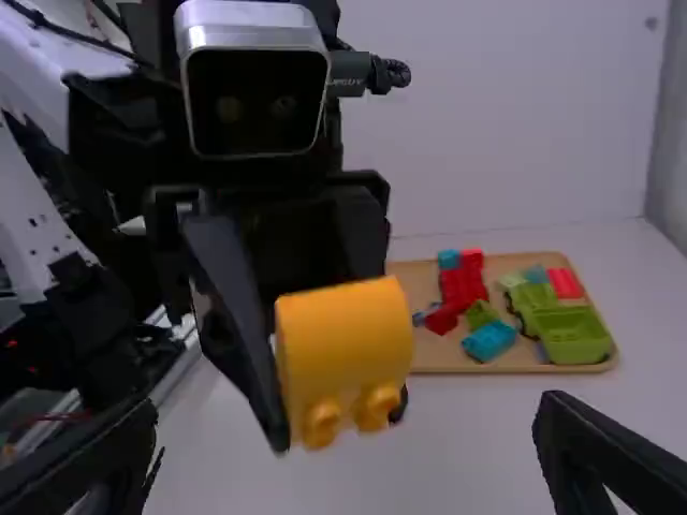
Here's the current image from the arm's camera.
First claim: the green vehicle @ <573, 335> is nearer the camera than the small yellow plastic block @ <345, 335>. Second claim: the small yellow plastic block @ <345, 335> is nearer the camera than the green vehicle. Which is false, the second claim or the first claim? Return JSON.
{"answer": "the first claim"}
Does moving the small yellow plastic block @ <345, 335> a short way to the right in the image take it farther from the green vehicle? Return JSON.
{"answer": "no"}
Sweeping the green vehicle away from the small yellow plastic block @ <345, 335> means moving it which way in the image, left or right? Return JSON.
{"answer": "right"}
If the rule is 'grab the small yellow plastic block @ <345, 335> unless it is farther from the camera than the green vehicle', should the small yellow plastic block @ <345, 335> be grabbed? Return JSON.
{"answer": "yes"}
